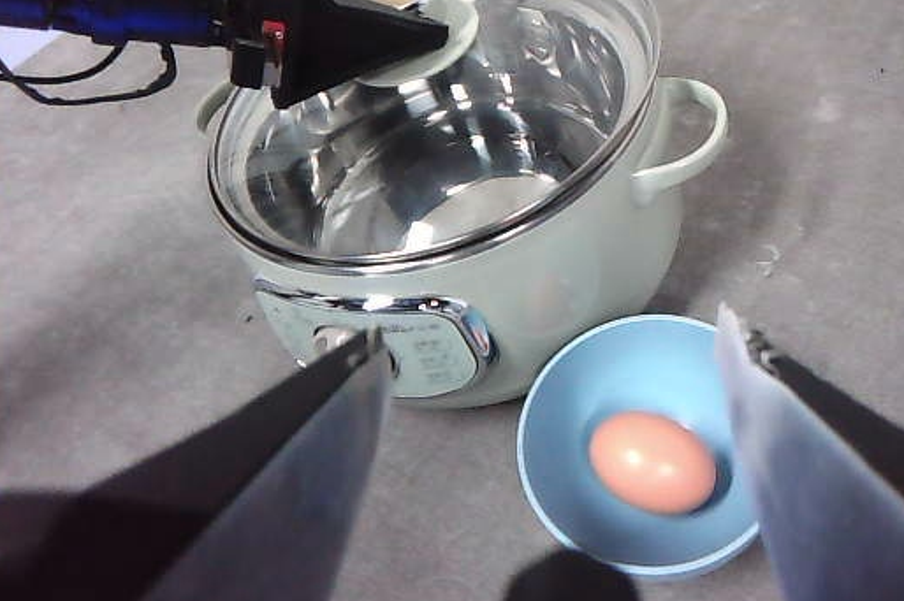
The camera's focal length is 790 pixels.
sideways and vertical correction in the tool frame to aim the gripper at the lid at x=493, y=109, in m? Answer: Left by 0.043 m, down by 0.065 m.
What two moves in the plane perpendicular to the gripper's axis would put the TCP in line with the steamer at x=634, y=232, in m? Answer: Right by 0.037 m, down by 0.087 m.
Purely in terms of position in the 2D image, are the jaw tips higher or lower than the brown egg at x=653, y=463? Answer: Higher.
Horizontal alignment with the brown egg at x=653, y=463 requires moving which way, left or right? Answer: Right.
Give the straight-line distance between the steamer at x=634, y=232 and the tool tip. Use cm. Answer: 25.8 cm.
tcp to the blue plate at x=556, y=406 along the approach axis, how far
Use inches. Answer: 7.9 in.
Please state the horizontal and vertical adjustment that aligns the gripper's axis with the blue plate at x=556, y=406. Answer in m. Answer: Left by 0.001 m, down by 0.160 m.
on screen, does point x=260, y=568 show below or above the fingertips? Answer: Below.
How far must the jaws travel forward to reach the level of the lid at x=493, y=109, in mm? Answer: 390 mm.
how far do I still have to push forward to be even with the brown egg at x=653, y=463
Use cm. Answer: 17.3 cm.
